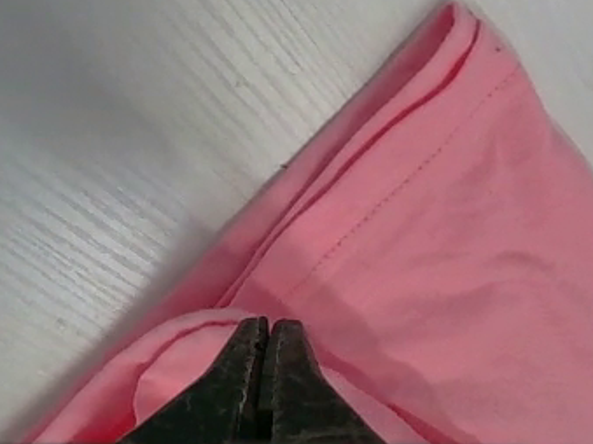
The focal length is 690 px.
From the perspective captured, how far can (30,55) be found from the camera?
0.159 m

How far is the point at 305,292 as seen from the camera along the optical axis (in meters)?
0.204

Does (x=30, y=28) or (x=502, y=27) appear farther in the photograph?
(x=502, y=27)

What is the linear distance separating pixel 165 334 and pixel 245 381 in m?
0.095

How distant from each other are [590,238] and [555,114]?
0.161 feet

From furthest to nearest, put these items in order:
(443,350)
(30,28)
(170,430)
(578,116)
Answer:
1. (443,350)
2. (578,116)
3. (30,28)
4. (170,430)

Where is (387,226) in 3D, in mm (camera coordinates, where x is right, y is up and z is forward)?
(27, -1, 203)

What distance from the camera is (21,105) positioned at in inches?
6.41

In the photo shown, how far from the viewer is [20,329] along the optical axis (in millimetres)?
188

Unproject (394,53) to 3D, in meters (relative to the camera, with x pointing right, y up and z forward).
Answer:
(0.026, 0.044, 0.182)

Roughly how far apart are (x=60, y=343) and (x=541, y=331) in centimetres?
16.1

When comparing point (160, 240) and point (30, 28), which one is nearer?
point (30, 28)

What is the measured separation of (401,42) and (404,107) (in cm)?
1.7

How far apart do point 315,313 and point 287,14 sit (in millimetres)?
88

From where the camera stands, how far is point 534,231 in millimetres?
219

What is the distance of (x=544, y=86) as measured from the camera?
19.9 cm

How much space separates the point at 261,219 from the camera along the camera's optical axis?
192 millimetres

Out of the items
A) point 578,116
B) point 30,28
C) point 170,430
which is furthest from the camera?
point 578,116

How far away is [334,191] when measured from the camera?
0.190m

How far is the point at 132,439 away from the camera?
8.2cm

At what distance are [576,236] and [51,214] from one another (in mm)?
163

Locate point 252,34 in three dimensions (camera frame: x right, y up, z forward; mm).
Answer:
(-11, 46, 170)

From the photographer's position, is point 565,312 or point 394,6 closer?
point 394,6
